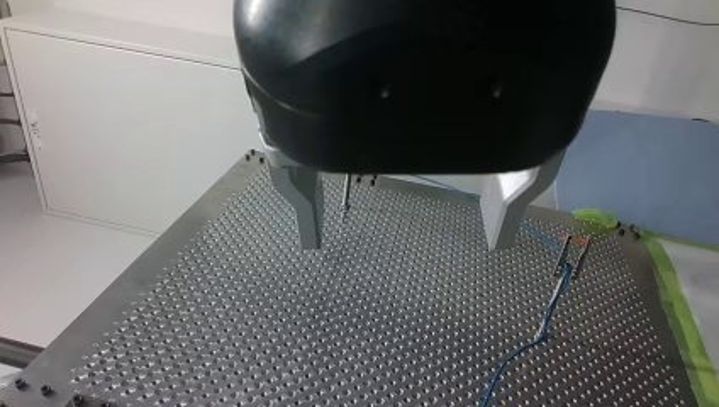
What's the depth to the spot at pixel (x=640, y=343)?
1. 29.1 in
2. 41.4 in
1

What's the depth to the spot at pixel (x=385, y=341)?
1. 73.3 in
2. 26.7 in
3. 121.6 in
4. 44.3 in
2

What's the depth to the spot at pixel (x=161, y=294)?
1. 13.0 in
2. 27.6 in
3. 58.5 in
2

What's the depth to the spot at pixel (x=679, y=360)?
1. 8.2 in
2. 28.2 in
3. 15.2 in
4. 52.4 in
2

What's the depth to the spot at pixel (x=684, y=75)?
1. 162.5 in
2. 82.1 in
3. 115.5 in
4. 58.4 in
4

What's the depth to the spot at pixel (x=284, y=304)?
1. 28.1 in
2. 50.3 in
1

